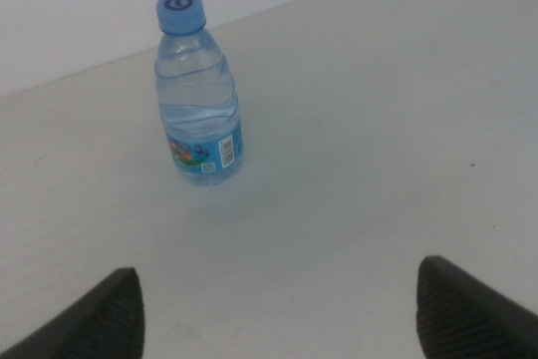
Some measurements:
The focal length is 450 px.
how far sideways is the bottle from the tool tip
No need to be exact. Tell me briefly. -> Maybe 5 centimeters to the left.
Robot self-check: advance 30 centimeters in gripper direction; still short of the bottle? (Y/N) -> N
